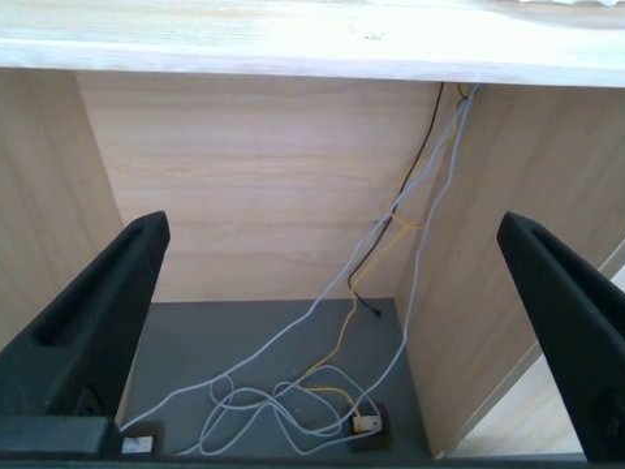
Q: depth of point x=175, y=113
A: 849 mm.
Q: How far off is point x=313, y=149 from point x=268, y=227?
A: 244 mm.
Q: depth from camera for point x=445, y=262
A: 957 mm.
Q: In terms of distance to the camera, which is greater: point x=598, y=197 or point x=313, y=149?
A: Point x=313, y=149.
